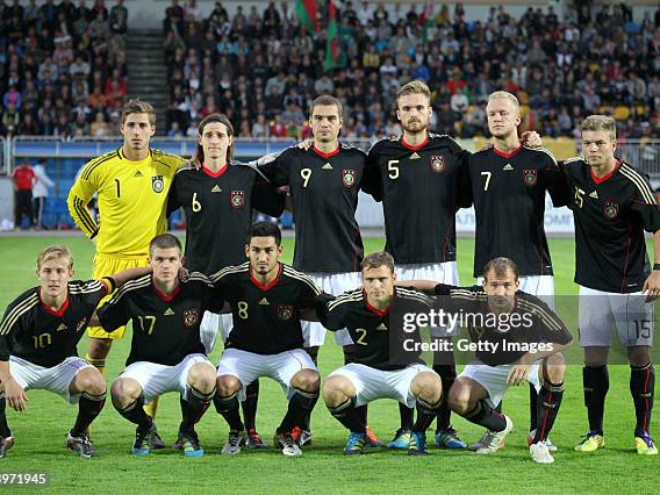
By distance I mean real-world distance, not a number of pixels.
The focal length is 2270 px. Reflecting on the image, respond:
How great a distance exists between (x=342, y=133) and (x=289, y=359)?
40.9 meters

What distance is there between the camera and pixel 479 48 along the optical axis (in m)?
62.4

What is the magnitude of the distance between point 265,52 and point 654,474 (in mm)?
48545

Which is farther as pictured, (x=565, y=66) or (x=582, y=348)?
(x=565, y=66)

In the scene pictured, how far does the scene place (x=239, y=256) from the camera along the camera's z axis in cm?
1469

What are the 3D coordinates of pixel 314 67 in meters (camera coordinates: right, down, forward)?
(-0.41, -4.74, 59.91)

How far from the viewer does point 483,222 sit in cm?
1437

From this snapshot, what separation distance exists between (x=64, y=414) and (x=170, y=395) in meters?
1.56

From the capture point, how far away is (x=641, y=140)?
53453mm

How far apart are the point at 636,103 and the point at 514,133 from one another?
149 ft

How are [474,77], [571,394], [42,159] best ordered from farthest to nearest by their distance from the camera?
[474,77] > [42,159] > [571,394]

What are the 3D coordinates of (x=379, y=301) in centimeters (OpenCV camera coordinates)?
(30, 32, 1359)

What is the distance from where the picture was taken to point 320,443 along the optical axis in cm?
1422

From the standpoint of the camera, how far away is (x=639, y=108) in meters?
58.2

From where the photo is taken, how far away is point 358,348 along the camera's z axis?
13899 millimetres

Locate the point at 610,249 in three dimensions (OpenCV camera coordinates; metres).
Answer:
(1.70, 0.01, 13.77)

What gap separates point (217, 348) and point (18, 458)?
8763 mm

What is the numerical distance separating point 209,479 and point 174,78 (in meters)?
46.6

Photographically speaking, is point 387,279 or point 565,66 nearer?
point 387,279

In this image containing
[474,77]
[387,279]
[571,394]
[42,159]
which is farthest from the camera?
[474,77]

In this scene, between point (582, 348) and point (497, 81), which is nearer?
point (582, 348)

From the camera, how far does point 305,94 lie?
57655mm

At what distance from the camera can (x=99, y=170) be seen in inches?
612
